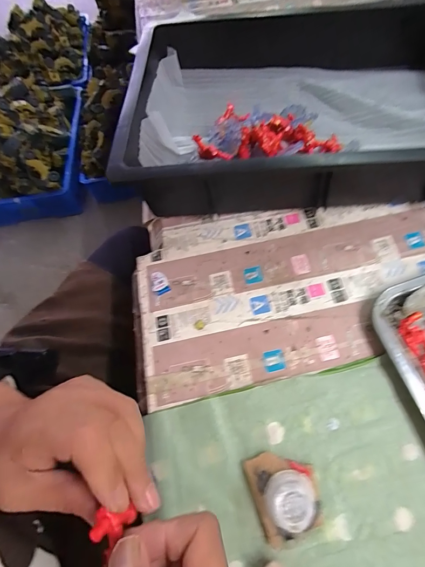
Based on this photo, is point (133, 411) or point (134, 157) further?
point (134, 157)

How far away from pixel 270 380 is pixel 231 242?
0.530 ft

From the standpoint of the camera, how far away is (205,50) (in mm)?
481

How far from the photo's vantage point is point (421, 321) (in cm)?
31.4

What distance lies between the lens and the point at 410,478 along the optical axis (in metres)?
0.27

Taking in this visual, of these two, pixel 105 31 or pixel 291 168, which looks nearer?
pixel 291 168

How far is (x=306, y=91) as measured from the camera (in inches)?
18.47

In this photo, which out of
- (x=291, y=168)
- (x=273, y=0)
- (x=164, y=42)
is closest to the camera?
(x=291, y=168)

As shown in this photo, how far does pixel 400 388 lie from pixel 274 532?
16.2 cm

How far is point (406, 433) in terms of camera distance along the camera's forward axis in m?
0.28

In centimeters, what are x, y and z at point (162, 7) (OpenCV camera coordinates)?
(-10.2, -59.9, 68.7)

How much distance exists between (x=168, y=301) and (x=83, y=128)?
4.175ft

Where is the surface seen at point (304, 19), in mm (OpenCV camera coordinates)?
(134, -380, 437)

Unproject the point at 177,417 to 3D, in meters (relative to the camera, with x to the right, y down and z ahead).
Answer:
(-0.029, 0.122, 0.321)

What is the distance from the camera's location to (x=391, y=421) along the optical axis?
291mm

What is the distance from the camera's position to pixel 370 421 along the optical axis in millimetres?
293

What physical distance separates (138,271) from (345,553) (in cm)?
32.3

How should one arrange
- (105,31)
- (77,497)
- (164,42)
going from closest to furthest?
1. (77,497)
2. (164,42)
3. (105,31)

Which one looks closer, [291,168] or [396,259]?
[291,168]

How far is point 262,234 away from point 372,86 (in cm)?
30.3

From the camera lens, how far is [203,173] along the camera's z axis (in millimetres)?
323

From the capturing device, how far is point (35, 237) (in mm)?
1400

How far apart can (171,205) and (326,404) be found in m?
0.27
